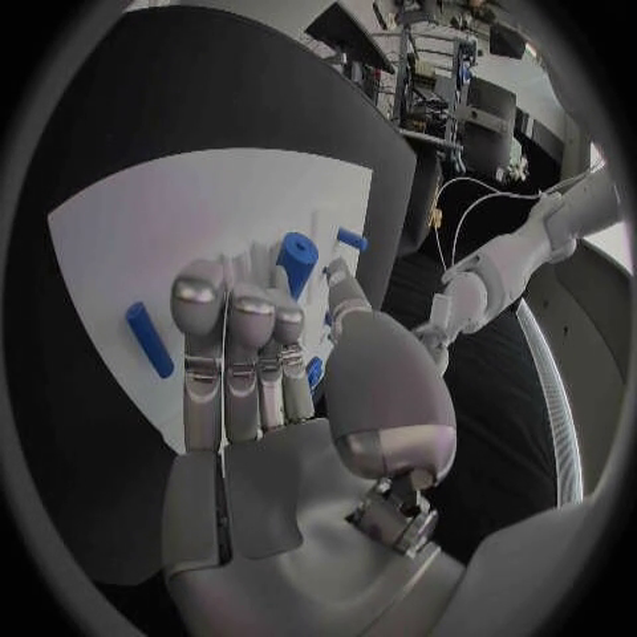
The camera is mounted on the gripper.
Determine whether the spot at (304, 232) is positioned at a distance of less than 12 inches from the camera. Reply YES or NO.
YES
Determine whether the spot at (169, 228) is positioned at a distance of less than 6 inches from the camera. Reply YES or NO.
YES
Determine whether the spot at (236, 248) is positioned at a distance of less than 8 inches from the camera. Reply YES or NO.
YES
